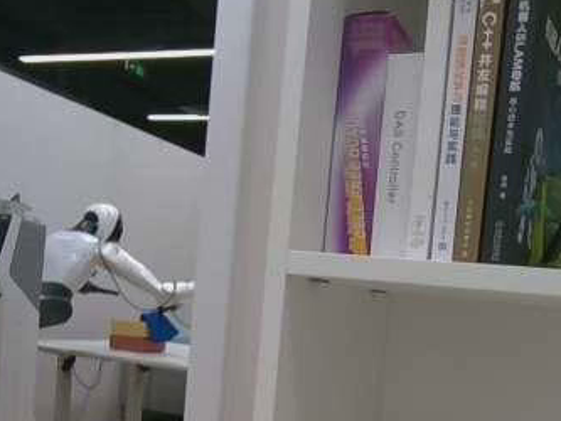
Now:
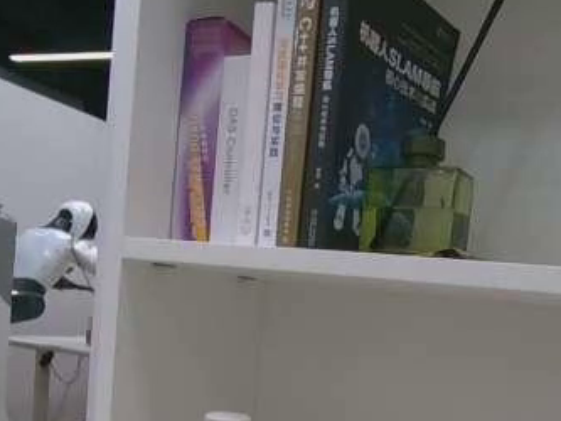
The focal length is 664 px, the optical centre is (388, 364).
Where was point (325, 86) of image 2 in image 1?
[513, 87]
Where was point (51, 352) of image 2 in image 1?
[73, 357]
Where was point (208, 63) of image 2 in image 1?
[369, 61]
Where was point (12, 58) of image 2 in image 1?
[22, 58]
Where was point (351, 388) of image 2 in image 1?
[486, 408]
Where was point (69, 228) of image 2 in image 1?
[95, 231]
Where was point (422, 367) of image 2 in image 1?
out of view
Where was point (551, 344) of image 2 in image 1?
out of view
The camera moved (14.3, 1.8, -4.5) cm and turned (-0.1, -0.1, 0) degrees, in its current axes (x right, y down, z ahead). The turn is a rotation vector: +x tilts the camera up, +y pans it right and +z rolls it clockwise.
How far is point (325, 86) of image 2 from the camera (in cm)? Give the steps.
Same point in image 1: (513, 87)
Lens distortion: small
With the camera's turn undone = (513, 87) rotated by (0.1, 0.1, 0) degrees = (514, 86)
Disparity in x = 514 - 325 = 189 px
Pixels from centre = 514 - 388 = 126 px
Depth = (focal length * move right - pixels from centre * move ahead) / disparity = (664 * 14.3 - 126 * (-4.5)) / 189 = (9495.2 - (-567)) / 189 = 10062.2 / 189 = 53.2 cm
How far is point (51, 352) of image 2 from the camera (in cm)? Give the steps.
Same point in image 1: (73, 357)
Lens distortion: small
With the camera's turn undone = (73, 357) rotated by (0.1, 0.1, 0) degrees = (74, 356)
Disparity in x = 74 - 51 = 23 px
Pixels from centre = 74 - 388 = -314 px
Depth = (focal length * move right - pixels from centre * move ahead) / disparity = (664 * 14.3 - (-314) * (-4.5)) / 23 = (9495.2 - 1413) / 23 = 8082.2 / 23 = 351.4 cm
